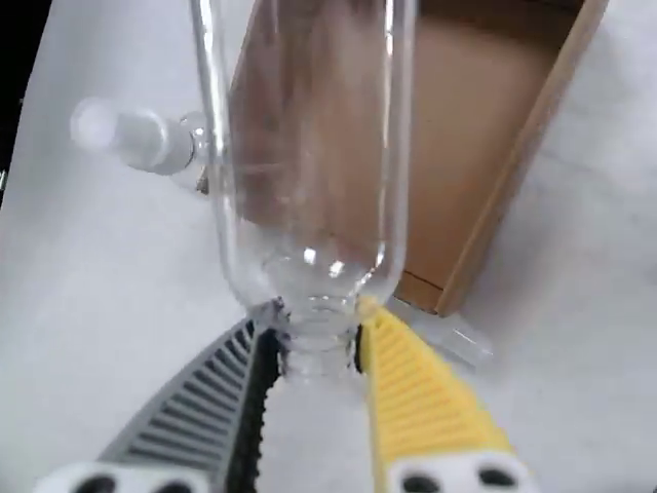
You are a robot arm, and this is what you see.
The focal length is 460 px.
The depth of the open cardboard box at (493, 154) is 9.4 inches.
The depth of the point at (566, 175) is 8.9 inches.
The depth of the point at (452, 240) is 9.8 inches.
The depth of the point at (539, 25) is 9.0 inches.
